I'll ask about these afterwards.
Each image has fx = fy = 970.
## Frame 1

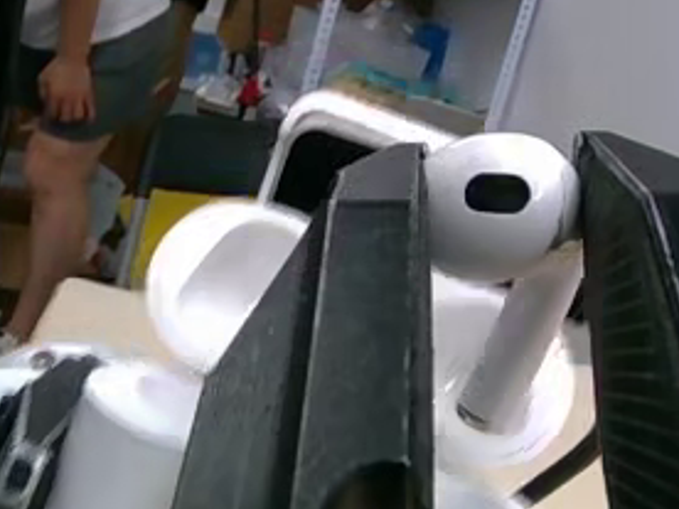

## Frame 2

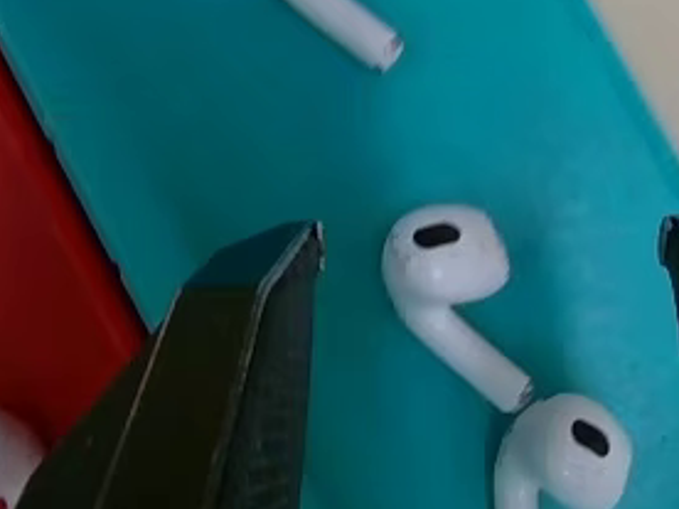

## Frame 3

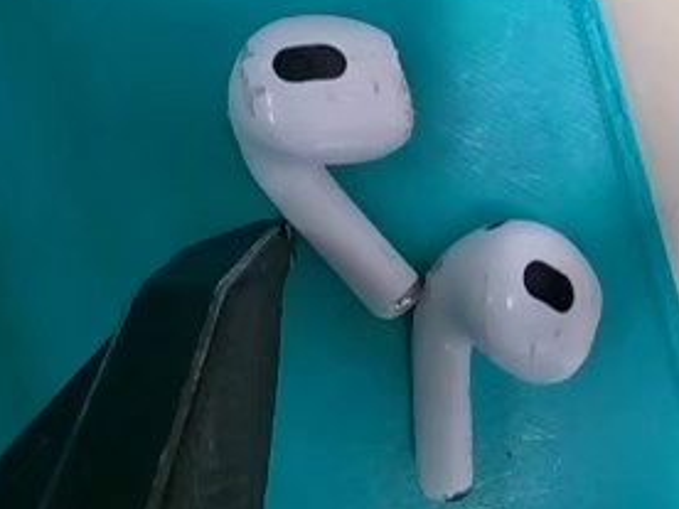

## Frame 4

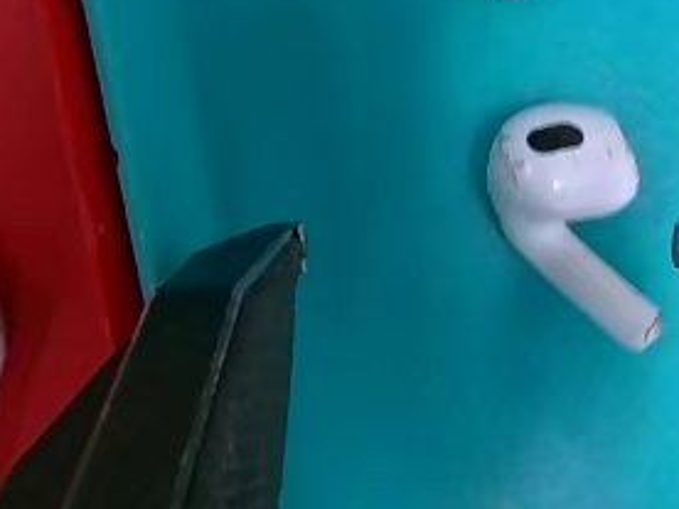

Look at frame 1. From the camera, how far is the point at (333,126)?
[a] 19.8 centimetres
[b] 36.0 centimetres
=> a
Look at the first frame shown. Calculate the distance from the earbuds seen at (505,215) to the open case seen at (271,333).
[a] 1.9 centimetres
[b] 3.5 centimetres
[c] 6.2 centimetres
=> b
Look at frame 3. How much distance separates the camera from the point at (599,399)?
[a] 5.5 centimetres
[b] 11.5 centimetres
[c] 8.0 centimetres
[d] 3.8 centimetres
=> b
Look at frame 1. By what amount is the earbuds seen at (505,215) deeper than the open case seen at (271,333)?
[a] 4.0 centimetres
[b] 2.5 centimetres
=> b
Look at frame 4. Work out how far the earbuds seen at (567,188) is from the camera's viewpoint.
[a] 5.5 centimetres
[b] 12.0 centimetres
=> b
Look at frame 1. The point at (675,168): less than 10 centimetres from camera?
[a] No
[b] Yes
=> b
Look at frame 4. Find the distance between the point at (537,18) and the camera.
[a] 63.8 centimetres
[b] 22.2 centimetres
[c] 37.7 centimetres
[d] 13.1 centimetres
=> d
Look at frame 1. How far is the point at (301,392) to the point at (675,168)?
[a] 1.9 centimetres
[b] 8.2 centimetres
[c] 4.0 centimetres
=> c
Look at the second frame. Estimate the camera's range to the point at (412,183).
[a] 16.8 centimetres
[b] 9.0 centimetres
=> a
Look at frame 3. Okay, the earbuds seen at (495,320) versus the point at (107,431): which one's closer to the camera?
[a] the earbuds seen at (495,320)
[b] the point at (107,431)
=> b
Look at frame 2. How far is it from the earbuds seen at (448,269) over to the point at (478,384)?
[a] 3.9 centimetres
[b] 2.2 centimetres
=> b
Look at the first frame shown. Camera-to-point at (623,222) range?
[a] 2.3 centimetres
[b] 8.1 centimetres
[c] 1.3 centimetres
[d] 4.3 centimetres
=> b
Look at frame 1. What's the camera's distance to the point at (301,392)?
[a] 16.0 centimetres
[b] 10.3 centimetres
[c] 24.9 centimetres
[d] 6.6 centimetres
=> d
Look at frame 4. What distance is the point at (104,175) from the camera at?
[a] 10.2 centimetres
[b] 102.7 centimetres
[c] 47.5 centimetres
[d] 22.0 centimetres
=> a
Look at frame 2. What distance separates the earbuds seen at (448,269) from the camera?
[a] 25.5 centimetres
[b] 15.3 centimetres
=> b
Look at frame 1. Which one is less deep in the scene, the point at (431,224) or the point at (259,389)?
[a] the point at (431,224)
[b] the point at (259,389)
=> b
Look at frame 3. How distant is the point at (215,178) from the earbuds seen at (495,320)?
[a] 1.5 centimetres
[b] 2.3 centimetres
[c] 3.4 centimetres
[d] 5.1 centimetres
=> c
